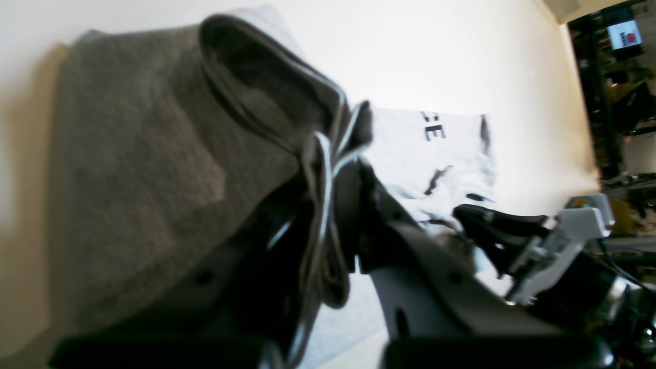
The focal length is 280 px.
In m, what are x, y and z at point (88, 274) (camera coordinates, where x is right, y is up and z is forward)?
(-0.114, -0.041, 0.128)

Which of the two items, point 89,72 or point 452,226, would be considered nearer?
point 89,72

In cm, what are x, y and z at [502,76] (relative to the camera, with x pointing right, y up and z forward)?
(32.3, 21.2, 52.8)

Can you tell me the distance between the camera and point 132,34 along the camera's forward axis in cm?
15.1

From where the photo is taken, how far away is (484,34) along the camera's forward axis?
0.50m

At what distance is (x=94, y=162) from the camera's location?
0.13 meters

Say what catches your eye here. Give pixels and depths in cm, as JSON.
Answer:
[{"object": "lettering", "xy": [432, 125], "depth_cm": 35.9}]

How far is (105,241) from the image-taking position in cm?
13.1

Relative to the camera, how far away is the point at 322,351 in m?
0.21

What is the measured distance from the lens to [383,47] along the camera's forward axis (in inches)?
12.40

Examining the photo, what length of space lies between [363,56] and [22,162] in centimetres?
27.2

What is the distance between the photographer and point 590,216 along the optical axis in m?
0.26

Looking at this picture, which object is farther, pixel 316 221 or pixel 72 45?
pixel 72 45

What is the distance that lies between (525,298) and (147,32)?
382 mm

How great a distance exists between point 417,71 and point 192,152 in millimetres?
306

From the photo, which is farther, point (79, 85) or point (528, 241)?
point (528, 241)

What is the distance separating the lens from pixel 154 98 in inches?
5.82

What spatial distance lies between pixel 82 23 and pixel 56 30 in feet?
0.04
